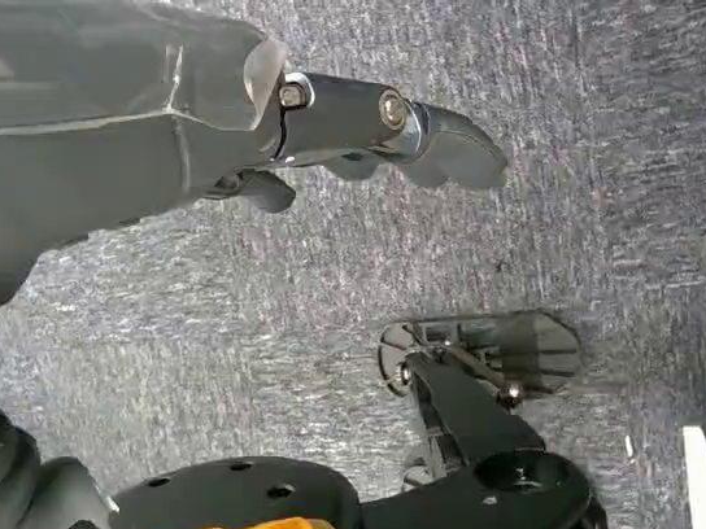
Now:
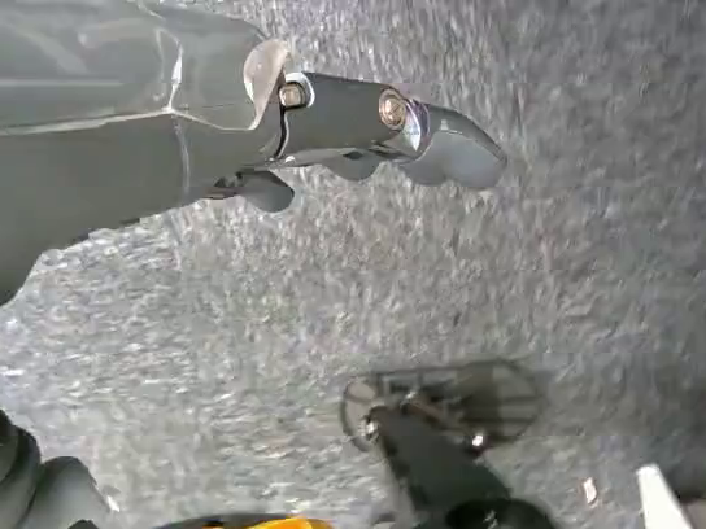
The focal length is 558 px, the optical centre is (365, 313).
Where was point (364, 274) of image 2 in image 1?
[404, 218]
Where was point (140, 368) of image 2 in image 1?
[184, 308]
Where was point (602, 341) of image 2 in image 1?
[654, 294]
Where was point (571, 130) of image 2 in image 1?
[634, 62]
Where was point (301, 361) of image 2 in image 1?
[340, 304]
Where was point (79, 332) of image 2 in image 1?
[126, 271]
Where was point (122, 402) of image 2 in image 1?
[167, 340]
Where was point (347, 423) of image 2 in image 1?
[383, 368]
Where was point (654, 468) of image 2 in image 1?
[699, 428]
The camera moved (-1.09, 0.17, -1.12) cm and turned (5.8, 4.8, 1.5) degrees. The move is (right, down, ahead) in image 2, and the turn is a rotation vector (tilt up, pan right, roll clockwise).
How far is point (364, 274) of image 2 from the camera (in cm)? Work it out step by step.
In image 1: (404, 218)
Lens distortion: small
Corrected for the turn = (404, 218) rotated by (-5.8, -4.8, -1.5) degrees = (355, 275)
Disparity in x = 355 - 364 = -9 px, too small to triangulate
Estimated depth ≈ 80.0 cm
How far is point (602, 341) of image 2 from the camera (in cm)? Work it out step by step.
In image 1: (654, 294)
Lens distortion: small
Corrected for the turn = (654, 294) rotated by (-5.8, -4.8, -1.5) degrees = (597, 344)
Disparity in x = 597 - 602 = -5 px, too small to triangulate
Estimated depth ≈ 70.6 cm
